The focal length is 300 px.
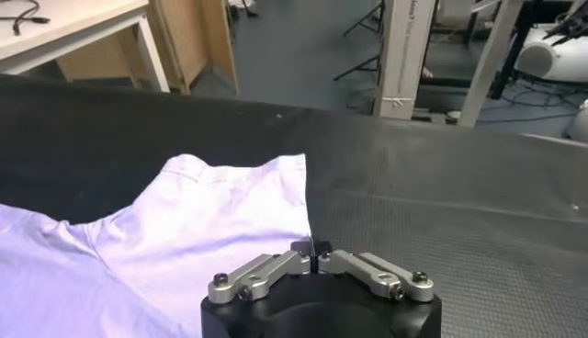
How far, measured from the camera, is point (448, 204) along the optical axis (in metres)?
0.25

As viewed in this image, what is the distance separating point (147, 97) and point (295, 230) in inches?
11.83

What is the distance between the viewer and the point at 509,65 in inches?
69.51

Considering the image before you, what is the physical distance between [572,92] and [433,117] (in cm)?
99.4

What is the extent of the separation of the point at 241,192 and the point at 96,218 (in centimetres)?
12.6

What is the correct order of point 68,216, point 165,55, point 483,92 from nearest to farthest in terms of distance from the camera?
point 68,216, point 483,92, point 165,55

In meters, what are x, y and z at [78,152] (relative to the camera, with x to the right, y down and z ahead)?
(-0.239, -0.023, 0.330)

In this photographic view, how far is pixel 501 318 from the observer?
0.18 m

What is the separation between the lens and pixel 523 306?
0.19m

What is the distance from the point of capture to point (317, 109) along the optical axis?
375 millimetres

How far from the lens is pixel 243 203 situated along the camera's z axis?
0.27 metres

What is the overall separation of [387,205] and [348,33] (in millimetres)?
3062

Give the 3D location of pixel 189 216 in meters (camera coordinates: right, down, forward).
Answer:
(-0.092, 0.037, 0.263)

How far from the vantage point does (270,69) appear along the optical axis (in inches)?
95.40

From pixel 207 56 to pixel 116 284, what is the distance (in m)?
2.27

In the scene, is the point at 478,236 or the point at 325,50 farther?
the point at 325,50

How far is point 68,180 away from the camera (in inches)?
11.70

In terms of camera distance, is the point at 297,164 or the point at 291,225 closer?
the point at 291,225

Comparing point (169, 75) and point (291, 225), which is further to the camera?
point (169, 75)

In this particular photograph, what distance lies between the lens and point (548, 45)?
75.25 inches

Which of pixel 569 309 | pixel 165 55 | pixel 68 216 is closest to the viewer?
pixel 569 309

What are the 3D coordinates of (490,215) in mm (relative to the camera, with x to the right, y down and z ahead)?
(158, 34, 243)

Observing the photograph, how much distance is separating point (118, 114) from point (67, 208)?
6.33 inches
